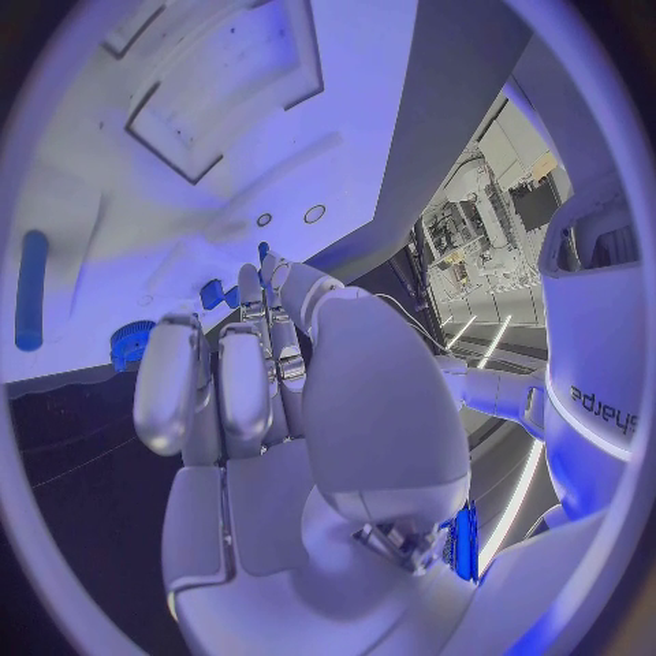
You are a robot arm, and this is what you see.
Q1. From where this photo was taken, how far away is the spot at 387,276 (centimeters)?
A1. It's roughly 68.7 cm from the lens.

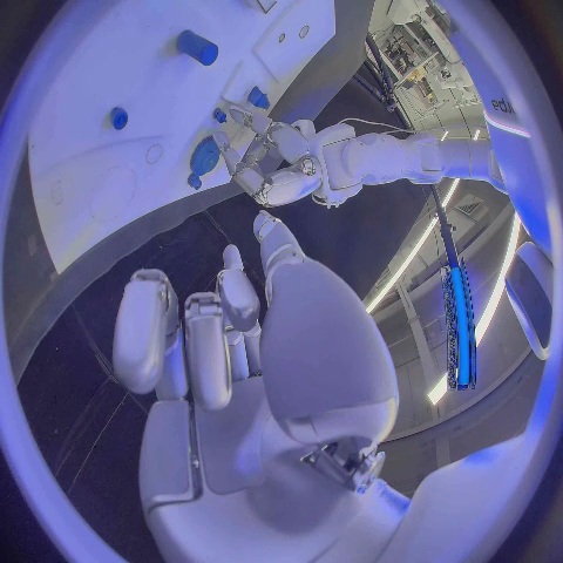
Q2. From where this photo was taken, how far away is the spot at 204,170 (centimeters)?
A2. It's roughly 23.3 cm from the lens.

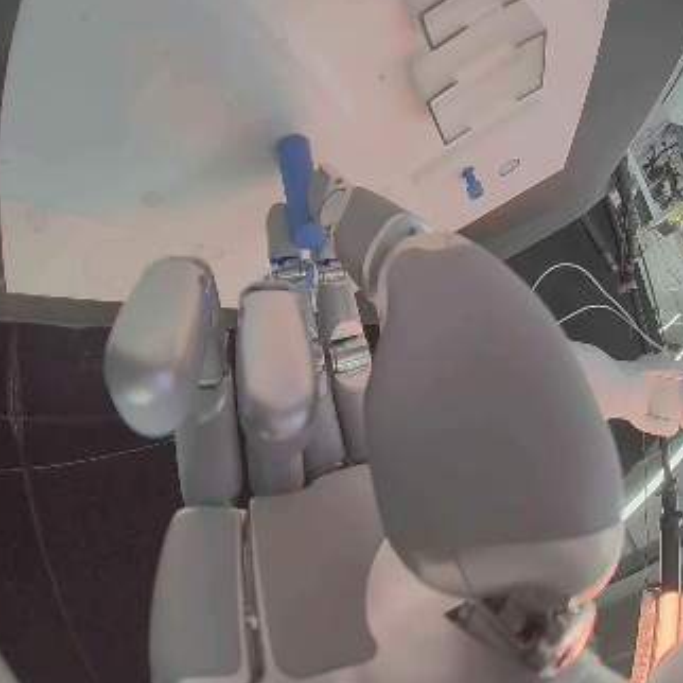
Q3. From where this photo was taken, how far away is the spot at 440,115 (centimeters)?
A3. It's roughly 12.0 cm from the lens.

